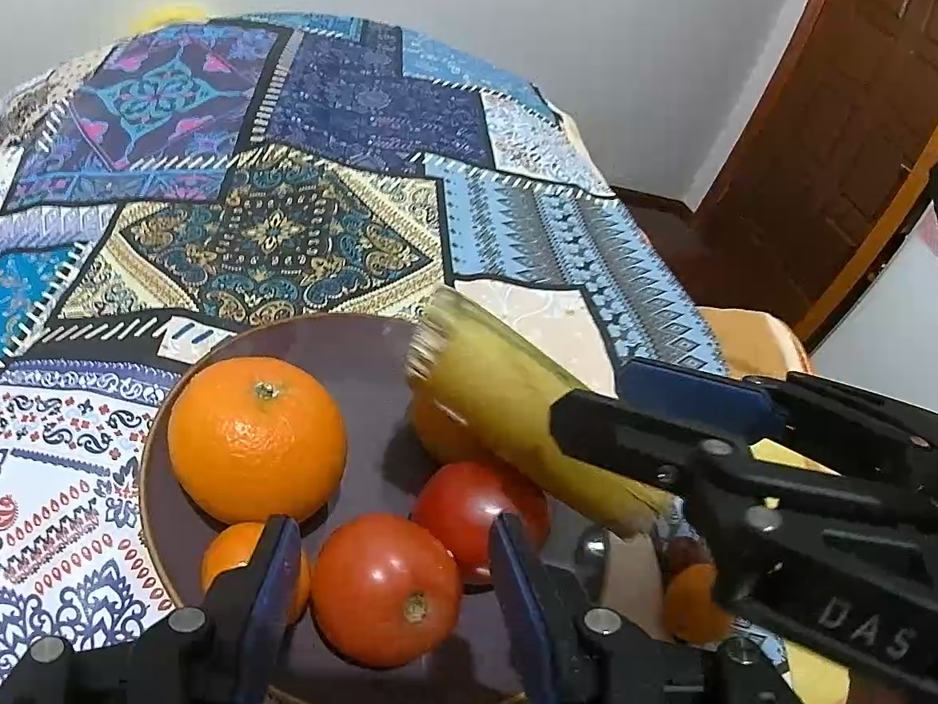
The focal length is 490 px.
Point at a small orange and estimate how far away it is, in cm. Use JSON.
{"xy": [256, 429], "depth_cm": 15.0}
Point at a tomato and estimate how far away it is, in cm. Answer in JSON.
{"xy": [385, 584], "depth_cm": 12.9}
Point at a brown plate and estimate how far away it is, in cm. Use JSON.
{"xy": [469, 678], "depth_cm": 14.9}
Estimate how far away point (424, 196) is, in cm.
34.4
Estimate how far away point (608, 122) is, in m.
1.470
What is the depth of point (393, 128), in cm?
37.9
